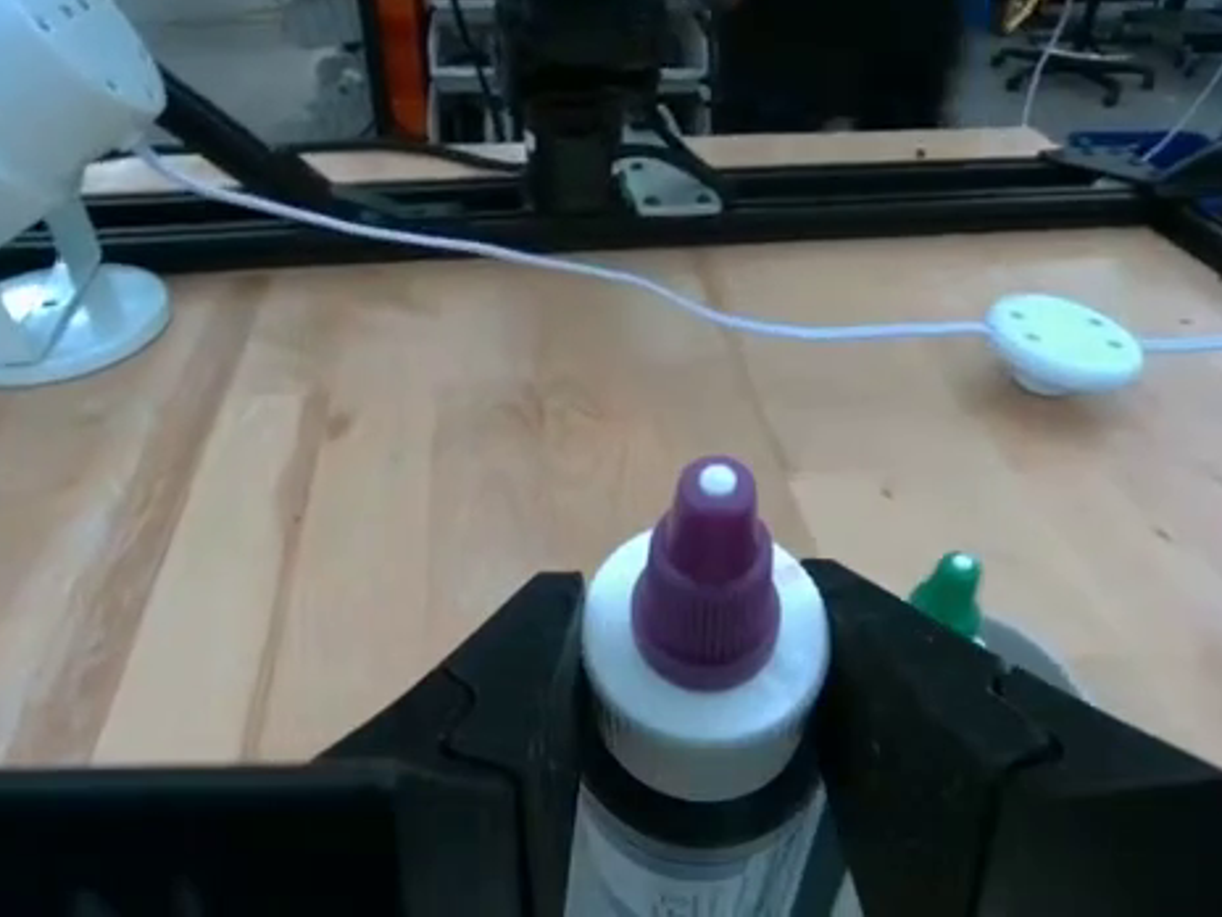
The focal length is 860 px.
the purple-tipped bottle near [707, 604] real-world length - 0.022 m
the green-tipped bottle near [949, 578] depth from viewpoint - 0.144 m
the green-tipped bottle near [949, 578] to the purple-tipped bottle near [707, 604] dist - 0.080 m
the purple-tipped bottle near [707, 604] width, estimated - 0.013 m
